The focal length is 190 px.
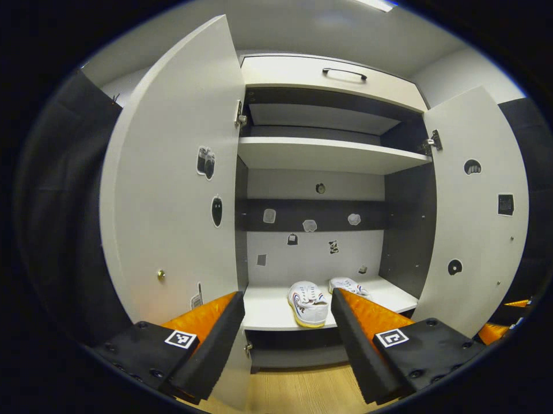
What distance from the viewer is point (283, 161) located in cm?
53.3

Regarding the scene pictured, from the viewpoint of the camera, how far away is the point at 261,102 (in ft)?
1.439

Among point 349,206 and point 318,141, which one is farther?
point 349,206

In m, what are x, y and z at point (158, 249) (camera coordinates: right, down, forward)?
(-0.087, 0.034, 0.111)

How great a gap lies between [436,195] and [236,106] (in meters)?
0.552

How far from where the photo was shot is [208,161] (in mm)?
214

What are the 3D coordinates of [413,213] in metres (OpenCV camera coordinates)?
(0.432, 0.020, 0.464)

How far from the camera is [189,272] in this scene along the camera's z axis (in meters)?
0.155

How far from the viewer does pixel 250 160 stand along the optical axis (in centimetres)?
52.7

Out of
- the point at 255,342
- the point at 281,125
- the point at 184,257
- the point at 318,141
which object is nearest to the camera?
the point at 184,257

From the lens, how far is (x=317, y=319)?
1.126 ft

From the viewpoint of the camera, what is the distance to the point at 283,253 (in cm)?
62.9

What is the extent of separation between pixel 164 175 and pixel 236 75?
302 millimetres

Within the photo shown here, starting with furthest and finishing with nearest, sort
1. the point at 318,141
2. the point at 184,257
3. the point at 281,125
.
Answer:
the point at 281,125 > the point at 318,141 > the point at 184,257

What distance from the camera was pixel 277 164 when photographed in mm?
580

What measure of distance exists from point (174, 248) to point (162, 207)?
4.2cm

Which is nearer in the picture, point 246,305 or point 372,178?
point 246,305

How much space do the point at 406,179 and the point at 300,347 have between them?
28.83 inches

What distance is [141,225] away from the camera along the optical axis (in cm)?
9.5

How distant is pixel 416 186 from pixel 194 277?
2.016 ft

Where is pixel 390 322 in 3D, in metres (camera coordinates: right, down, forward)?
(0.068, 0.080, 0.074)

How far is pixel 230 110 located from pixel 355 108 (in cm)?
37.7

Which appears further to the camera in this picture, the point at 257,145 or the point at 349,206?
the point at 349,206
